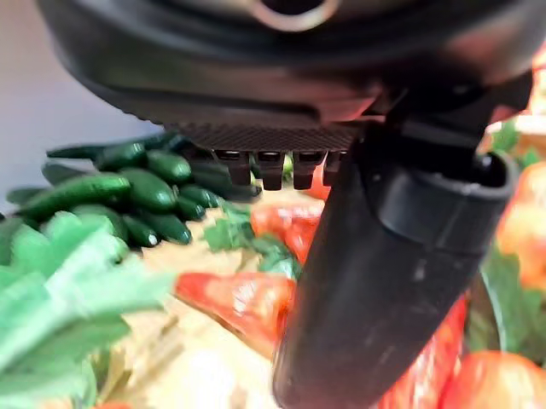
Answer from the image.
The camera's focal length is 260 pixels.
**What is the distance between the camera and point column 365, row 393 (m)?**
0.091 meters

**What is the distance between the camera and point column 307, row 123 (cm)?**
6.5 centimeters

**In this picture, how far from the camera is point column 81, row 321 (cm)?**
17.1 centimeters

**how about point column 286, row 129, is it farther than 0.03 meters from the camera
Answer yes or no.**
yes

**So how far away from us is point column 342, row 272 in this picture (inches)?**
2.7 inches

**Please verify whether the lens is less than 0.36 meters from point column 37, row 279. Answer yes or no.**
yes

